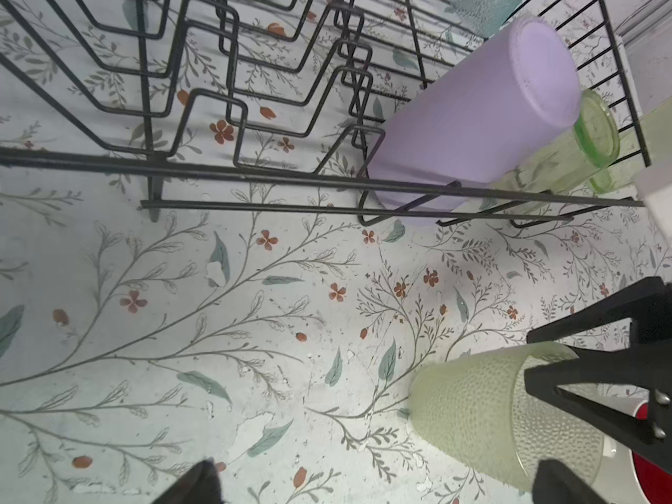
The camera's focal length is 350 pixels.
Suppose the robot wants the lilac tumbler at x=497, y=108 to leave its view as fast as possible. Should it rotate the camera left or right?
Left

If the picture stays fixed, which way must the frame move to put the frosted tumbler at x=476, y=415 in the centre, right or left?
Right

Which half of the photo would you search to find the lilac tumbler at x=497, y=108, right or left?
Right

